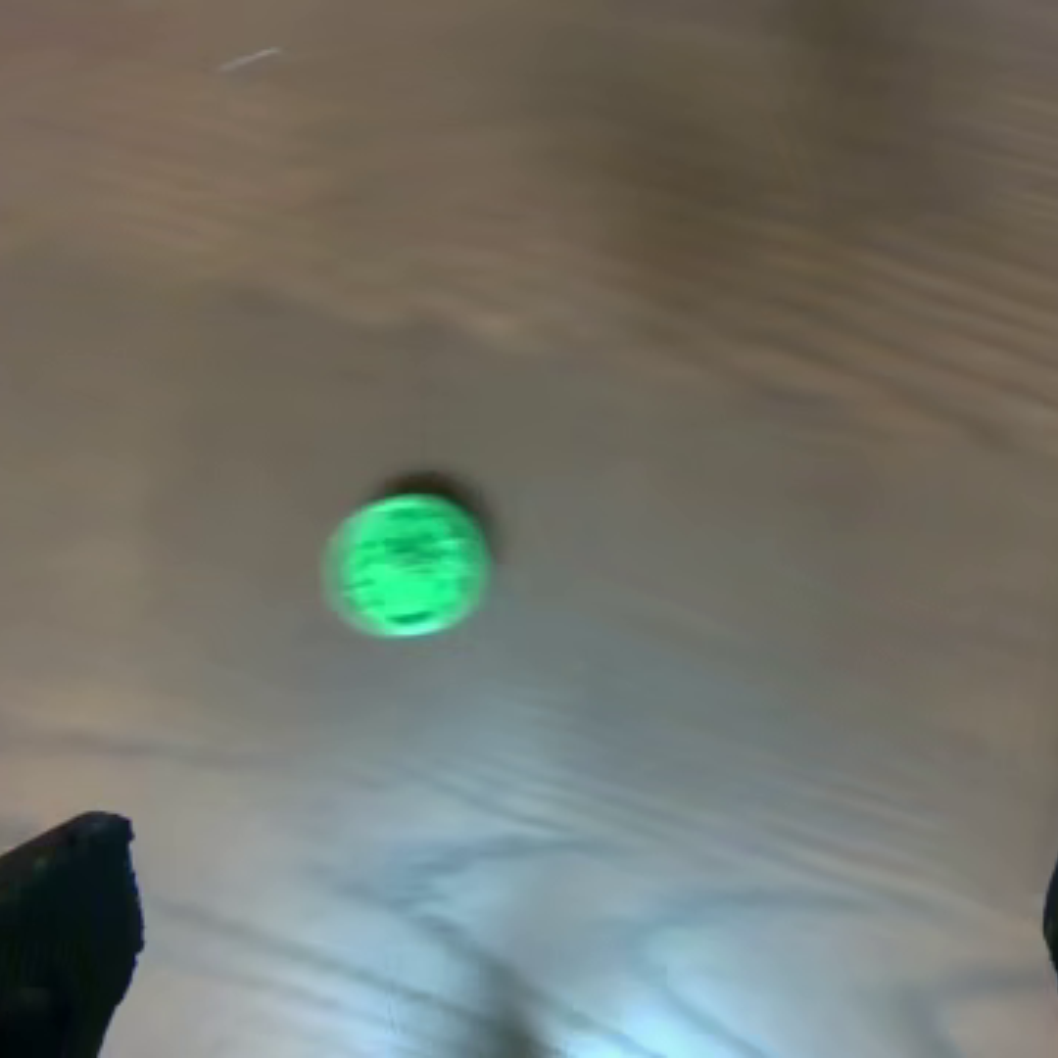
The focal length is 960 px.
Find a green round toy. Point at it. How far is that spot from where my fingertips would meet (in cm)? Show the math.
Where the fingertips would meet: at (571, 869), depth: about 9.5 cm
Green round toy: at (407, 556), depth: about 35.3 cm
Forward = object depth - fingertip depth = 35.3 - 9.5 = 25.8 cm
Right of the fingertips: about -6.3 cm
Down from the fingertips: about -2.4 cm
Straight-line distance = sqrt(forward^2 + right^2 + down^2) = sqrt(25.8^2 + (-6.3)^2 + (-2.4)^2) = 26.7 cm
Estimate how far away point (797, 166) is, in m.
0.373
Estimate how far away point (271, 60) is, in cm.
38.4
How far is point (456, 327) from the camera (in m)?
0.379
